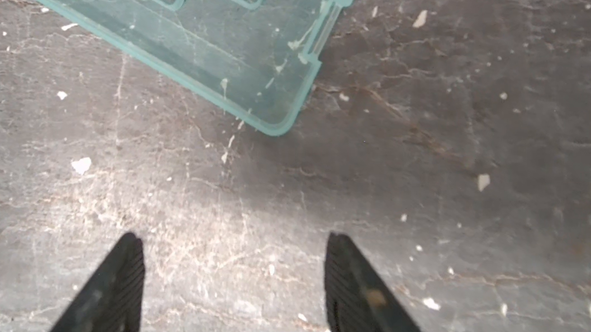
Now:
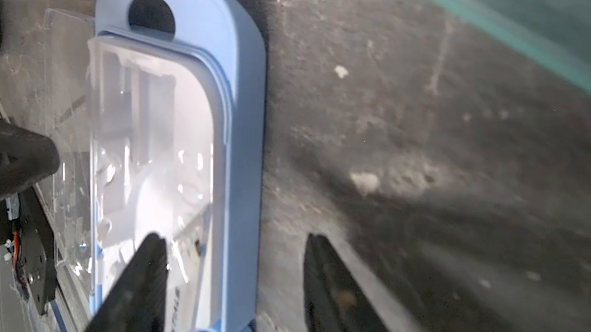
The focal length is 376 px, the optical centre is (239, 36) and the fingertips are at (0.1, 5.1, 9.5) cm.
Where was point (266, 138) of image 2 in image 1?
[1, 158]
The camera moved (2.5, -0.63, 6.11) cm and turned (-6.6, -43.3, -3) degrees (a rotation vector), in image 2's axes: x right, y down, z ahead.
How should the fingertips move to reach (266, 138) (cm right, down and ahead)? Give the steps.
Match in image 1: (1, 158)
Lens distortion: small
Without the rotation = (1, 158) rotated by (6.6, 43.3, 3) degrees = (310, 93)
Disparity in y = 93 - 138 = -45 px
Pixels from centre = 93 - 36 = 57 px
Depth = (focal length · move down - pixels from centre · move ahead) / disparity = (376 · (-0.63) - 57 · 6.11) / (-45) = (-236.88 - 348.27) / (-45) = -585.15 / (-45) = 13.0 cm
Right of the camera ≈ 0.9 cm
Down from the camera ≈ 3.3 cm
From the fingertips = (right, down, depth) - fingertips = (0.9, 3.3, 13.0) - (0.1, 5.1, 9.5) = (0.8, -1.8, 3.5) cm
Would closing now pinch that exact spot? no
